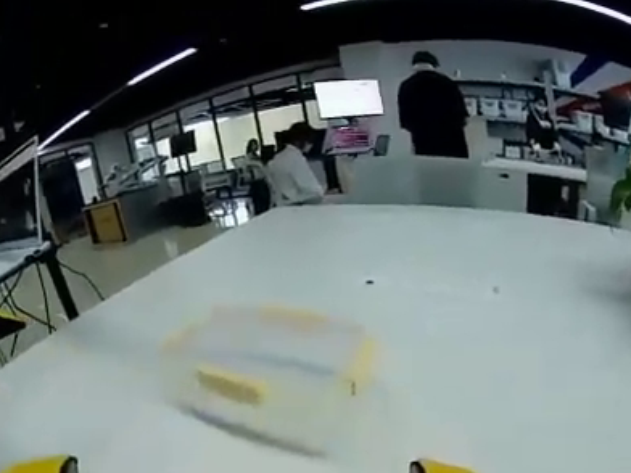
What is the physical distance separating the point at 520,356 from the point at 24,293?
422.4 cm

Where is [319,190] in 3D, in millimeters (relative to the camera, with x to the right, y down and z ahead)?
(36, -328, 2421)

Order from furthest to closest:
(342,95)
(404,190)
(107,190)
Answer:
(107,190)
(342,95)
(404,190)

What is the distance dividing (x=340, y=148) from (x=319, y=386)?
2.87 metres

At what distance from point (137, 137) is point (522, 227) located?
612.6 centimetres

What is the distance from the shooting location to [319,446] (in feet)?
0.79

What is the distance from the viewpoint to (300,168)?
7.803ft

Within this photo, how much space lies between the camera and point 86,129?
4.92 m

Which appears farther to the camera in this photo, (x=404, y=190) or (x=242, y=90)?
(x=242, y=90)

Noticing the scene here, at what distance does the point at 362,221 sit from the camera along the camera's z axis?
0.93 m

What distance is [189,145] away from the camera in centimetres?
434.1

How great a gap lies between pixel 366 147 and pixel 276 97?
3053 millimetres

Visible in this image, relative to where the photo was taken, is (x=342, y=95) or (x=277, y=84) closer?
(x=342, y=95)

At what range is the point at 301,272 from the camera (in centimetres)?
61.3

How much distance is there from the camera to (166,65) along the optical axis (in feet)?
12.43

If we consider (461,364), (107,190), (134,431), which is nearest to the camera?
(134,431)

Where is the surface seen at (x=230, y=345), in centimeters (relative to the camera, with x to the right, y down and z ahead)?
(-10.4, 13.5, 39.6)

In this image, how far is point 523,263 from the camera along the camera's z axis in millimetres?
571

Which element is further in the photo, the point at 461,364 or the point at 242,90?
the point at 242,90

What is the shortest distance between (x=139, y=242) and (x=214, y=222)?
1058 millimetres

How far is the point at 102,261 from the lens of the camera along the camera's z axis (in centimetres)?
345.2

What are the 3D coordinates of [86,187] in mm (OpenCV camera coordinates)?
(-3958, -1061, 4990)

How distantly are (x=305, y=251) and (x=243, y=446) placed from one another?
51.0 cm
